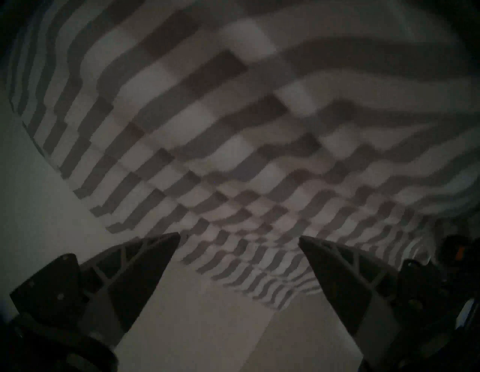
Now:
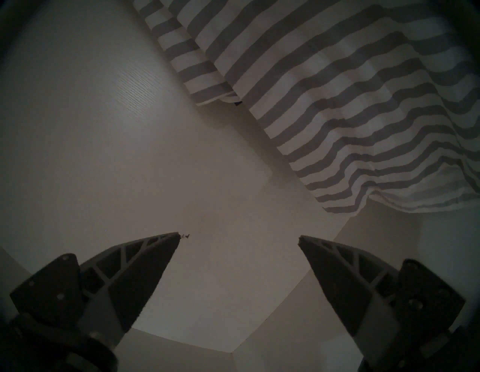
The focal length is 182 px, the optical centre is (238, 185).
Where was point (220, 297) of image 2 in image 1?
out of view
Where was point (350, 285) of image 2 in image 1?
on the gripper
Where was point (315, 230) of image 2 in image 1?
[254, 318]
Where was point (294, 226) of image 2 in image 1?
[234, 322]
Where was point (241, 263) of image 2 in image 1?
[191, 363]
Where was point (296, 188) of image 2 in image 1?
[231, 292]
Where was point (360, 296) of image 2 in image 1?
on the gripper
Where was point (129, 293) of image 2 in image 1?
on the gripper
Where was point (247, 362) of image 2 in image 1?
out of view
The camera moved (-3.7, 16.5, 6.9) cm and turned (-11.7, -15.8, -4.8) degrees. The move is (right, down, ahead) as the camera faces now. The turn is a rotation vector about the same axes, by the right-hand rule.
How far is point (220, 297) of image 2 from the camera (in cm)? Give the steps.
Match in image 1: out of view, so can't triangulate
Depth: about 39.3 cm
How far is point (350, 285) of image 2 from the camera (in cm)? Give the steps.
Match in image 1: it moves with the camera, so can't triangulate
Depth: about 6.6 cm
